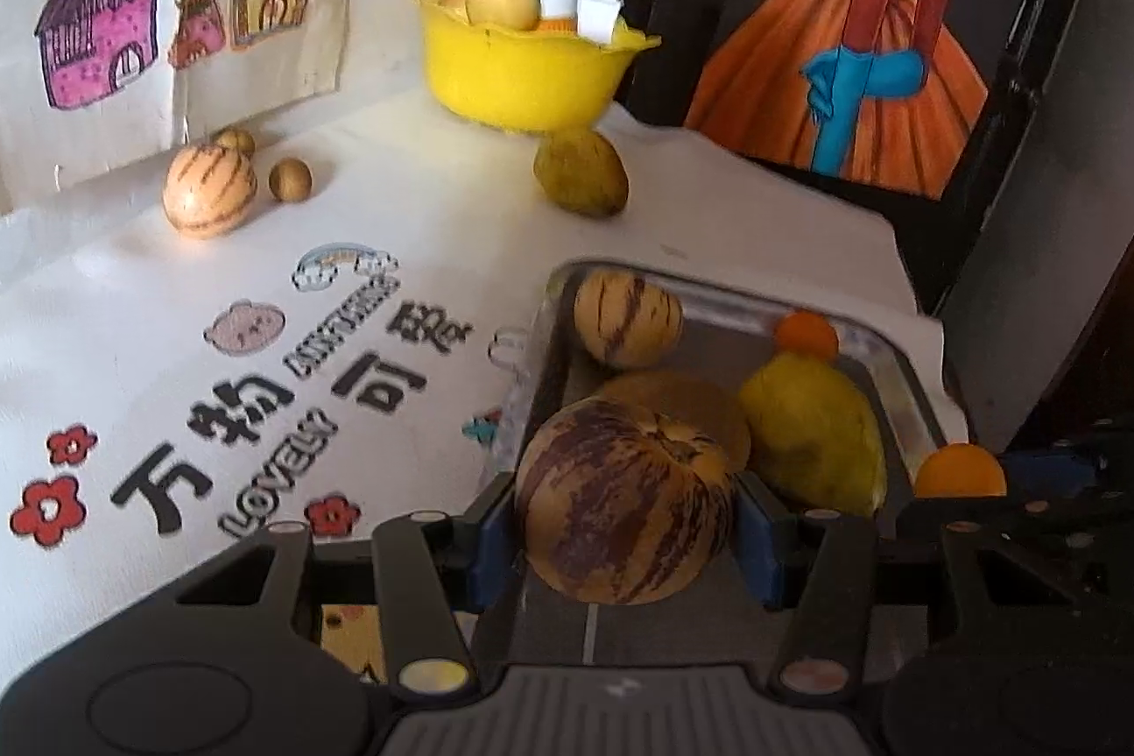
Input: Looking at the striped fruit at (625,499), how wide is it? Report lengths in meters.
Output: Roughly 0.045 m.
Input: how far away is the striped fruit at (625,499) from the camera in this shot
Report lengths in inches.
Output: Depth: 4.8 in.
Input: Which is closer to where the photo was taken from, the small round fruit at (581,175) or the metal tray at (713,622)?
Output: The metal tray is nearer.
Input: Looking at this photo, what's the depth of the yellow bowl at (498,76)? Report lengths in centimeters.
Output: It's about 45.8 cm away.
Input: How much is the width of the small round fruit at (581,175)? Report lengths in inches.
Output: Around 2.4 in, I'd say.
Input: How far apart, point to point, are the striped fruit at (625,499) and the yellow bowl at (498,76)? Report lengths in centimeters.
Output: Just about 41.5 cm.
